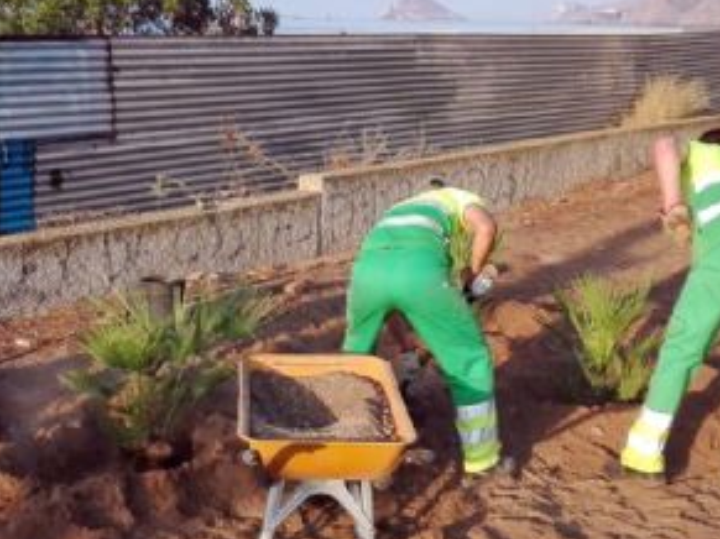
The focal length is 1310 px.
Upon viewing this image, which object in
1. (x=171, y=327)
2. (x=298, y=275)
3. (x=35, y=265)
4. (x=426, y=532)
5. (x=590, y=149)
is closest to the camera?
(x=426, y=532)

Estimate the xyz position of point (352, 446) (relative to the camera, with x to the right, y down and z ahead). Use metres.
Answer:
(-0.03, 0.60, 4.41)

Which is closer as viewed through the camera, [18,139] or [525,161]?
[18,139]

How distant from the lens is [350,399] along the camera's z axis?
205 inches

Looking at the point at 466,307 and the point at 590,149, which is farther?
the point at 590,149

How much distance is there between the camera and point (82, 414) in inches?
238

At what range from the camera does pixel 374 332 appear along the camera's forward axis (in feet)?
18.7

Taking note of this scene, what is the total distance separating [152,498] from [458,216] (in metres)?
1.81

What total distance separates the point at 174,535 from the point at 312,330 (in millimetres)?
2950

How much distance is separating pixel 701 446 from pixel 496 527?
1467mm

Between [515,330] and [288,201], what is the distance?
8.58ft

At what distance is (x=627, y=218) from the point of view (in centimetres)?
1221

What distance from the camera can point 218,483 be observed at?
5410mm

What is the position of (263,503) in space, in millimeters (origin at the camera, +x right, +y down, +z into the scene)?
(-398, 966, 5358)

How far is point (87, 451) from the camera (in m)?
5.69

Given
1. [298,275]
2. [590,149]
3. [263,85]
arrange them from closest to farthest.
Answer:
1. [298,275]
2. [263,85]
3. [590,149]

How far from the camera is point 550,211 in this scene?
41.8ft

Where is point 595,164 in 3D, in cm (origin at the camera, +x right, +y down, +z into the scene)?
(246, -110, 1415)

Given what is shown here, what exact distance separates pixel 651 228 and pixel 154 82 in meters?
4.58

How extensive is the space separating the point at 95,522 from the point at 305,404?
0.96 meters

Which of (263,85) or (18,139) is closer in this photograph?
(18,139)

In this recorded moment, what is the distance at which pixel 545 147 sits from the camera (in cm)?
1319

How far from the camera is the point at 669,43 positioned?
58.3 feet
